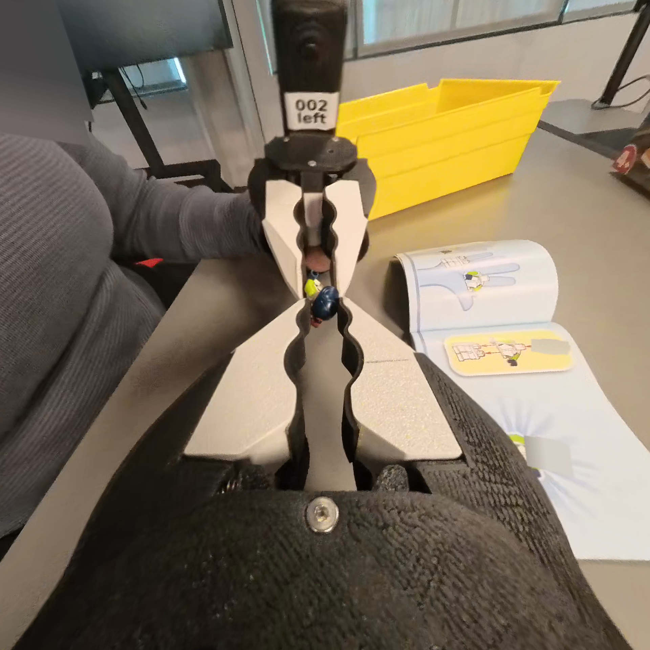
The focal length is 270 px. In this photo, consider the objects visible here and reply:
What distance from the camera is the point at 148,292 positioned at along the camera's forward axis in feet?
1.170

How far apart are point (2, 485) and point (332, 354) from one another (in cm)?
25.1

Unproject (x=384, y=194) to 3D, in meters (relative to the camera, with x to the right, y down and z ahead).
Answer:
(0.074, -0.164, 0.344)

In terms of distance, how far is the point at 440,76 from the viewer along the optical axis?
225.7cm

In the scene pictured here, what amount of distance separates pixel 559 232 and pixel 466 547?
0.361 meters

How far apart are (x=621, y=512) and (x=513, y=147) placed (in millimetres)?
431

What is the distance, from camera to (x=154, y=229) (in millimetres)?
335

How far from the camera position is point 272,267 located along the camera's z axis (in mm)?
318

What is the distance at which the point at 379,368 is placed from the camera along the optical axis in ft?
0.292

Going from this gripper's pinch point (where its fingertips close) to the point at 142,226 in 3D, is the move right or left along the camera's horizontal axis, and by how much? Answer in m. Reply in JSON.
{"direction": "left", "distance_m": 0.225}

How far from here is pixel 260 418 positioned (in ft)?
0.239

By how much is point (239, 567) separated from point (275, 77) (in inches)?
122.55

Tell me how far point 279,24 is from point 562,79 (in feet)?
11.245

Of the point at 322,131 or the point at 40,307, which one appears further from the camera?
the point at 322,131

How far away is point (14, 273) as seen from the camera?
173 mm

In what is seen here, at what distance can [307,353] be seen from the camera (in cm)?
22.1

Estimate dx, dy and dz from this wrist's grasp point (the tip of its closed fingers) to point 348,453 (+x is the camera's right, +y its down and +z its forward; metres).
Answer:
(0.014, 0.086, 0.001)

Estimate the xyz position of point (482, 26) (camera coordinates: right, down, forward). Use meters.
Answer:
(1.213, -2.297, 2.099)

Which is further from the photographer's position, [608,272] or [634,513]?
[608,272]

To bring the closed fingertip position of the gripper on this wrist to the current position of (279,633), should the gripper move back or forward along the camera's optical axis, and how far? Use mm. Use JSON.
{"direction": "back", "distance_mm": 115}

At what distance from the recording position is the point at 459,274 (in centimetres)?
20.6

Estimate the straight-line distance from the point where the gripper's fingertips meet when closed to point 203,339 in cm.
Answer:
14.7

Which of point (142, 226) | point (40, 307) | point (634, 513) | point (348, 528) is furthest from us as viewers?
point (142, 226)

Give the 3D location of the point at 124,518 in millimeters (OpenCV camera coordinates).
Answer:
(-39, 38, 53)

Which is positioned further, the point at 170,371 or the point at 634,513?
the point at 170,371

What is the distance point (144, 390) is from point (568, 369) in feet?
0.994

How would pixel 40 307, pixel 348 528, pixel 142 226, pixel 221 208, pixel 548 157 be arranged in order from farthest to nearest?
pixel 548 157 → pixel 142 226 → pixel 221 208 → pixel 40 307 → pixel 348 528
